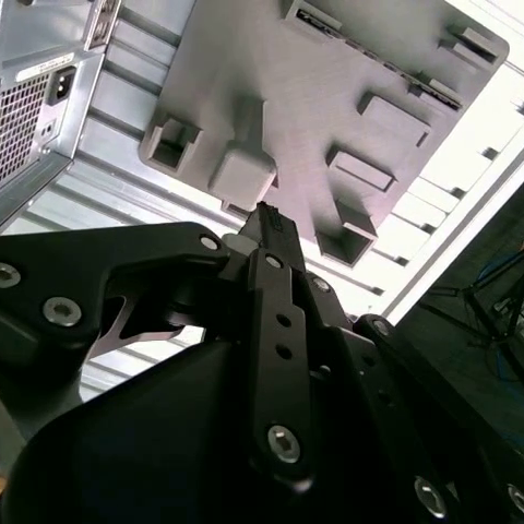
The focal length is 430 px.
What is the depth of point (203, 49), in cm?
31.9
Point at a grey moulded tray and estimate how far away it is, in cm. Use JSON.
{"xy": [312, 108], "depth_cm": 33.7}
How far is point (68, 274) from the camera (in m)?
0.08
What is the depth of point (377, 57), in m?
0.30
